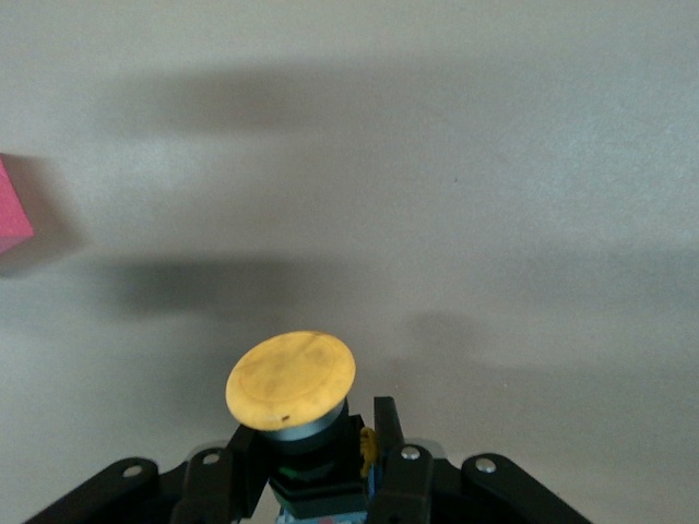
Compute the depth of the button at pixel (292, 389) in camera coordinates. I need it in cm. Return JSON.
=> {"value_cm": 12.1}
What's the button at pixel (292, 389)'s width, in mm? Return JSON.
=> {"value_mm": 39}
